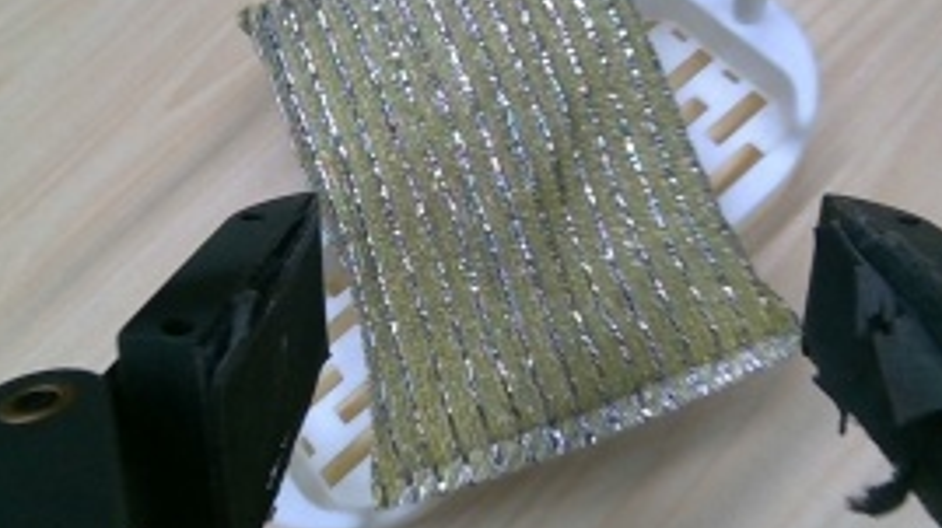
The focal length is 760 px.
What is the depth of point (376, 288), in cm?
16.5
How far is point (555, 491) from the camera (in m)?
0.176
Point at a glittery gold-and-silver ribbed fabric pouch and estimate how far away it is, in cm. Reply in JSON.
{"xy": [565, 302], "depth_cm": 15.9}
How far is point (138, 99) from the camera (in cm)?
23.7
